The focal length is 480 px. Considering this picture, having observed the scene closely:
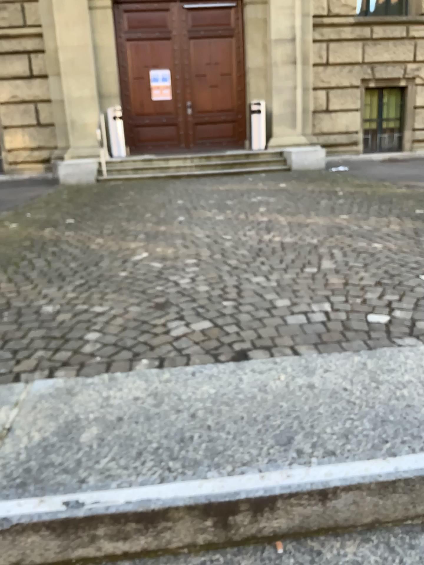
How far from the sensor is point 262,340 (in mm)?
2027

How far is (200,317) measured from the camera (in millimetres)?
2289

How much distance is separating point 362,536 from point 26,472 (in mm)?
889

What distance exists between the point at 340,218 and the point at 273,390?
10.3ft

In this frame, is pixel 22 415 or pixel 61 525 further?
pixel 22 415

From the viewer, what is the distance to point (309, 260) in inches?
125

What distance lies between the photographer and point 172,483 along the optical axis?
1.21 meters

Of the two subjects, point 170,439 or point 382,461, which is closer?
point 382,461

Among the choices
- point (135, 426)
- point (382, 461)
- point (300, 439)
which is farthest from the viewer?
point (135, 426)

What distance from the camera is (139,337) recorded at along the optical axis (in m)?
2.10

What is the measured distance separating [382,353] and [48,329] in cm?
150

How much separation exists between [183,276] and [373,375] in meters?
1.56

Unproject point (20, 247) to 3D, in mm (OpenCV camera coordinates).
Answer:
(-1645, -251, 4102)

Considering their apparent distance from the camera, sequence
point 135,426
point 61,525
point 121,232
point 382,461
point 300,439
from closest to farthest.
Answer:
point 61,525 → point 382,461 → point 300,439 → point 135,426 → point 121,232

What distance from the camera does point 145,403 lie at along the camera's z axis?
1.58 m

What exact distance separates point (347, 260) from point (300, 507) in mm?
2138

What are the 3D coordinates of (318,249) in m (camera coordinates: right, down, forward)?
(0.77, -0.19, 3.44)

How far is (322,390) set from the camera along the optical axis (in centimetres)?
160

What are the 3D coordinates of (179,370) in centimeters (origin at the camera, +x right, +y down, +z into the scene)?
(-12, 36, 180)

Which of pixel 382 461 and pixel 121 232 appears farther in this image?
pixel 121 232

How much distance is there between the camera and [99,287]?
2873mm

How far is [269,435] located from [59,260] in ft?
8.59

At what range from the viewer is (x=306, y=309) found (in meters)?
2.33
